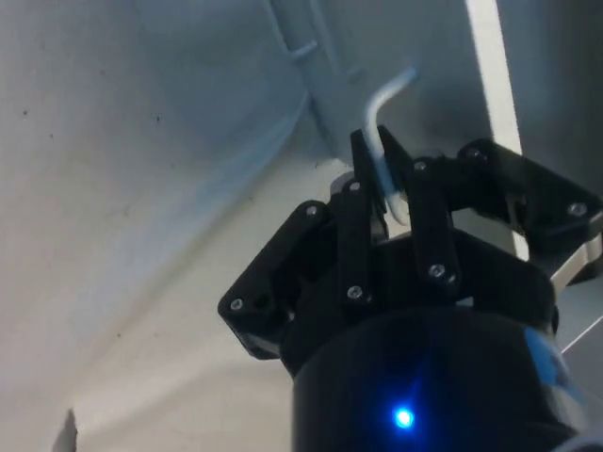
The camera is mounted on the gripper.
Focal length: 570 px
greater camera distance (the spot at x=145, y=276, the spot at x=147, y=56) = the spot at x=145, y=276
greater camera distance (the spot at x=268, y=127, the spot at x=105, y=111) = the spot at x=268, y=127
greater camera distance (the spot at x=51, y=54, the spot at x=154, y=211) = the spot at x=154, y=211
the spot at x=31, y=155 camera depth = 45 centimeters
